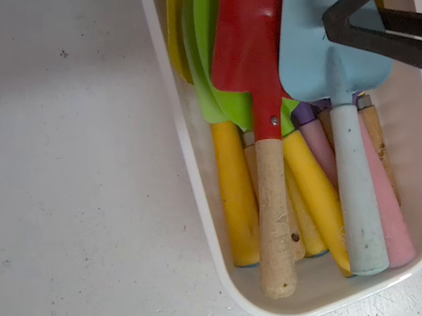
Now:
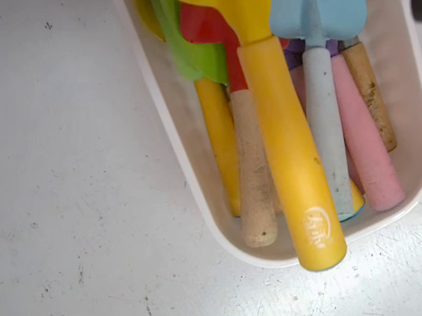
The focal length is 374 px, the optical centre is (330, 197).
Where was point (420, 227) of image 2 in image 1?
[415, 289]
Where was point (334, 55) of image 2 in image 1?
[352, 113]
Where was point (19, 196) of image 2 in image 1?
out of view
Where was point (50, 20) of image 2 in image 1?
[67, 49]
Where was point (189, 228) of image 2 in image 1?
[183, 276]
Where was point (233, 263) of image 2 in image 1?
out of view
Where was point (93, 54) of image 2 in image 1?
[107, 87]
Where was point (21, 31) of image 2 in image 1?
[34, 56]
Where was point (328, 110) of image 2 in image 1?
[348, 164]
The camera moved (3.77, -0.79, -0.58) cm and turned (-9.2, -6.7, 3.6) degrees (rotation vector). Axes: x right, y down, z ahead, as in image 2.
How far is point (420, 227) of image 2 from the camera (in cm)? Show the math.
In image 1: (415, 289)
Lens distortion: small, but non-square pixels can throw off triangulation
Depth by eye ≈ 33.9 cm
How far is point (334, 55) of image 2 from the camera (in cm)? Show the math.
In image 1: (352, 113)
Lens distortion: small, but non-square pixels can throw off triangulation
Depth by eye ≈ 25.1 cm
